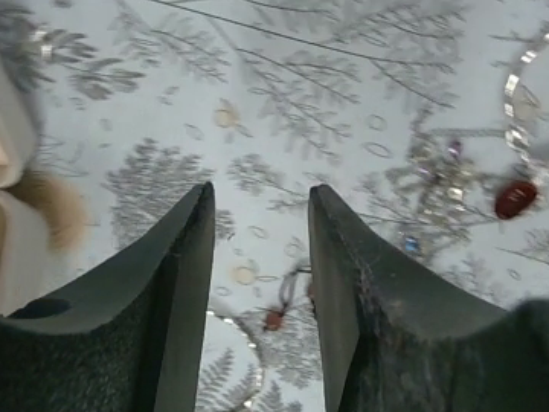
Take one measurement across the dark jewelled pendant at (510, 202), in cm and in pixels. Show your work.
Actual size ~ 1.8 cm
Edge pixels: (496, 213), (534, 184)
Size in the image = sqrt((534 - 496)**2 + (213 - 184)**2) = 48 px
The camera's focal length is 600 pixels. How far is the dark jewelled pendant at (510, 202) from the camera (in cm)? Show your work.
Depth = focal length * actual size / size in the image = 600 * 1.8 / 48 = 22.5 cm
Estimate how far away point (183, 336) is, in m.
0.093
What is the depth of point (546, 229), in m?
0.234
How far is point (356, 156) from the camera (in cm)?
24.1
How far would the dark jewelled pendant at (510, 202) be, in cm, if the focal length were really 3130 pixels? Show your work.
Depth = focal length * actual size / size in the image = 3130 * 1.8 / 48 = 117.4 cm
